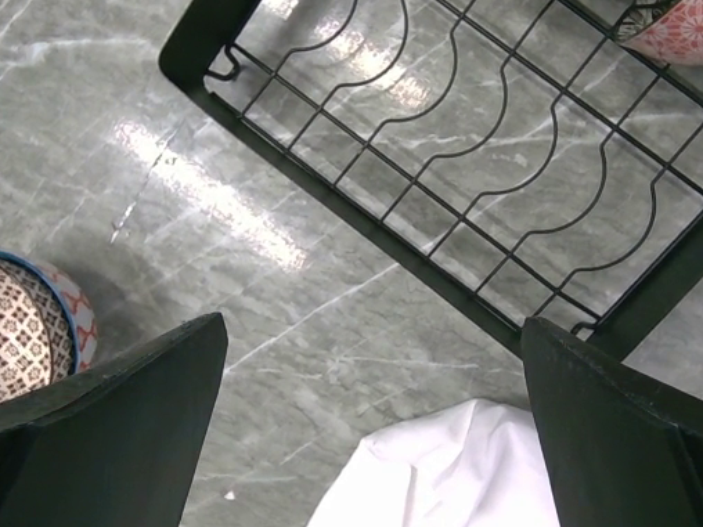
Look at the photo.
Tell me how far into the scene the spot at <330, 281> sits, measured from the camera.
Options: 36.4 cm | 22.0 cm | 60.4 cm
36.4 cm
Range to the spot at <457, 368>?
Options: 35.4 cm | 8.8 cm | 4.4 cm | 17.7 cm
35.4 cm
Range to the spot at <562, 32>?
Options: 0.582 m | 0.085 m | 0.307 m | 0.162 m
0.307 m
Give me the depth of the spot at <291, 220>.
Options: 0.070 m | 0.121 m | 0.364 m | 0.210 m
0.364 m
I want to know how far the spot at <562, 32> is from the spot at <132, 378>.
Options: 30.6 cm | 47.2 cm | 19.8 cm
30.6 cm
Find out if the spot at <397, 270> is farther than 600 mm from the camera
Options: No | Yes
No
